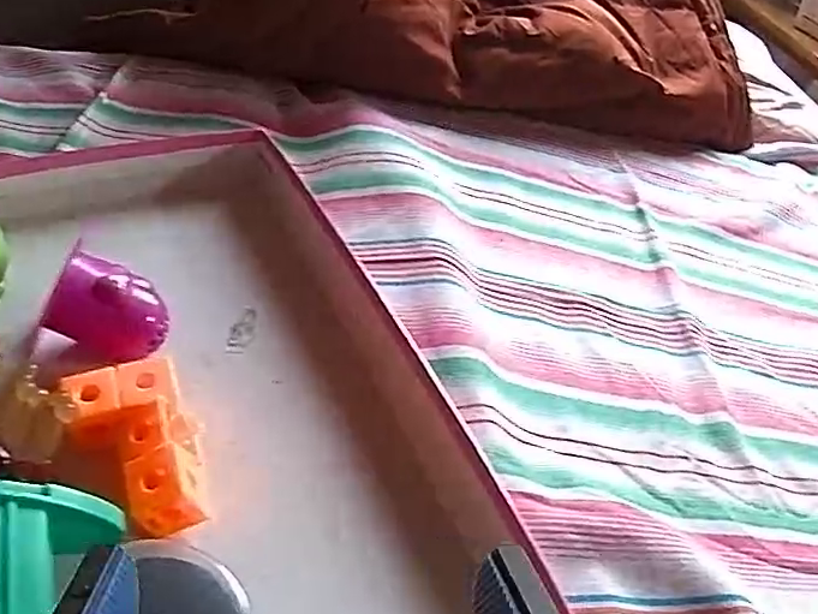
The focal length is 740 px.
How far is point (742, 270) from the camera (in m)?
0.407
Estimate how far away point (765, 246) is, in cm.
43.6
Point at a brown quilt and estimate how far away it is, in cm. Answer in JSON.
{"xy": [579, 10], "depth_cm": 49.2}
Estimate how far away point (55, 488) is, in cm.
19.5
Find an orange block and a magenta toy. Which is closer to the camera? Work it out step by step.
Orange block: pixel (165, 482), depth ~ 21.7 cm
Magenta toy: pixel (105, 303), depth ~ 25.3 cm
Compare the depths: 21.7 < 25.3
Closer: orange block
